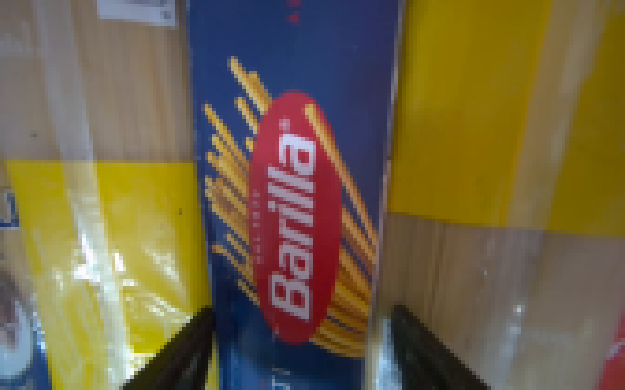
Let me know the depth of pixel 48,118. 8.0 cm
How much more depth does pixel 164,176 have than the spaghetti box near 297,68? 2.4 cm
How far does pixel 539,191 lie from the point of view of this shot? 7.2 cm
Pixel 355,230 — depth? 7.5 cm
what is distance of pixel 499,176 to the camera 7.3 cm
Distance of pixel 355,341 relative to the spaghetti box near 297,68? 9.4 cm
